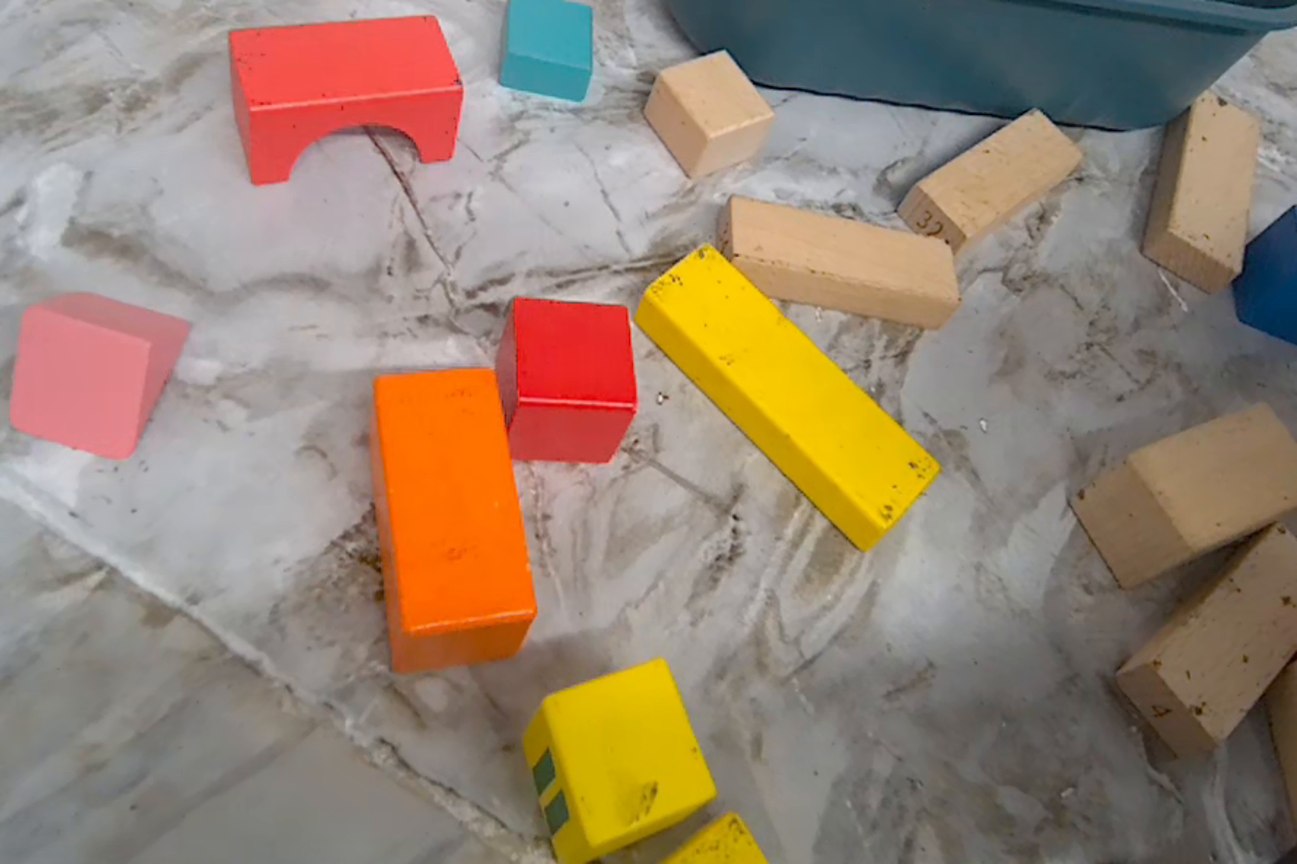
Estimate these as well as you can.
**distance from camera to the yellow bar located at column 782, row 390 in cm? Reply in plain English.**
Estimated at 26.3 centimeters.

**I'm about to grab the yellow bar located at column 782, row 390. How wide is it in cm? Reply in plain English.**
About 3.1 centimeters.

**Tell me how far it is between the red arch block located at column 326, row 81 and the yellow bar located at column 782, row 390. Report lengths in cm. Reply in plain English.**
Roughly 14.3 centimeters.

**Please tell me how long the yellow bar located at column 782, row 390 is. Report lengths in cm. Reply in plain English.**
Approximately 8.6 centimeters.

